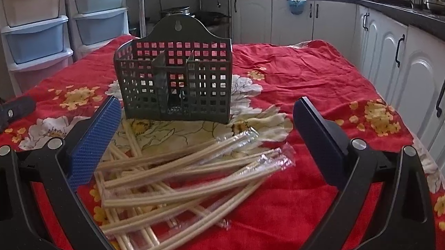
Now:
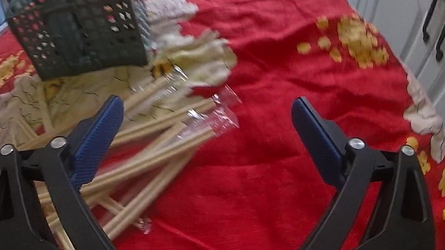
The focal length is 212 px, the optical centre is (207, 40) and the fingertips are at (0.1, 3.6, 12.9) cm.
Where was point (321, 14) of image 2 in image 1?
[353, 99]
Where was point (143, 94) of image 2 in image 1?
[227, 142]
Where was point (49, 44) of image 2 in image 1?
[148, 92]
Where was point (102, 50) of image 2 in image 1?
[194, 106]
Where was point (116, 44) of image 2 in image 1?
[207, 104]
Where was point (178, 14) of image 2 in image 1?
[247, 90]
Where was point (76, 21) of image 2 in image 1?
[168, 79]
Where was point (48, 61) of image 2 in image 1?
[140, 104]
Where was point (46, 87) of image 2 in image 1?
[134, 123]
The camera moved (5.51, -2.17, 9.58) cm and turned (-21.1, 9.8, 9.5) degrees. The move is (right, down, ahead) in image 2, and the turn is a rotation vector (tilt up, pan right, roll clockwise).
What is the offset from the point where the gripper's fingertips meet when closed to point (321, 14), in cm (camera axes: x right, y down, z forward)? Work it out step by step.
Same point in image 1: (353, 99)
Lens distortion: too large to triangulate
Depth ≈ 27.5 cm
Right of the camera ≈ 16.6 cm
Down from the camera ≈ -3.9 cm
From the fingertips = (right, down, depth) - fingertips = (16.6, -3.9, 27.5) - (0.1, 3.6, 12.9) = (16.5, -7.5, 14.6) cm
Is that point where the fingertips would close? no
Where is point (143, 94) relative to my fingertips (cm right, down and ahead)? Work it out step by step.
Same point in image 1: (227, 142)
Lens distortion: too large to triangulate
Depth ≈ 19.7 cm
Right of the camera ≈ -6.3 cm
Down from the camera ≈ 5.3 cm
From the fingertips = (right, down, depth) - fingertips = (-6.3, 5.3, 19.7) - (0.1, 3.6, 12.9) = (-6.4, 1.7, 6.8) cm
Is that point where the fingertips would close? no
